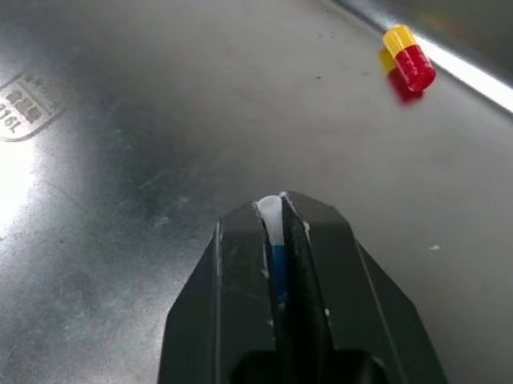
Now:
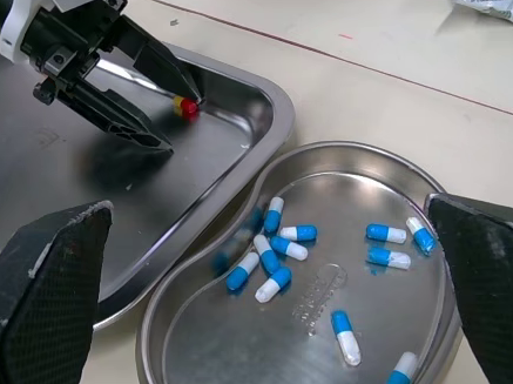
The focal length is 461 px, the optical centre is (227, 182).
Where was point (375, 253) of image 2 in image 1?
out of view
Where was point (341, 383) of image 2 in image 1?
out of view
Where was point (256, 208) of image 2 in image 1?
out of view
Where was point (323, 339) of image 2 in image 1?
out of view
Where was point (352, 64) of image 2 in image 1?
out of view
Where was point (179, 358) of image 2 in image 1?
out of view
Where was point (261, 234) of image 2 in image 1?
out of view
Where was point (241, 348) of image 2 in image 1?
out of view
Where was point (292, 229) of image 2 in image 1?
out of view
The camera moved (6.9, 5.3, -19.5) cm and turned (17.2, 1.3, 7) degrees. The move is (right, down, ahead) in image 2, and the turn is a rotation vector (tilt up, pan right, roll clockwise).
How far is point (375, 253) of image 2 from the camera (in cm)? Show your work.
Same point in image 1: out of view, so can't triangulate
Depth ≈ 22.7 cm
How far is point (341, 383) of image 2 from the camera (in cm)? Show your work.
Same point in image 1: out of view, so can't triangulate
Depth ≈ 18.9 cm
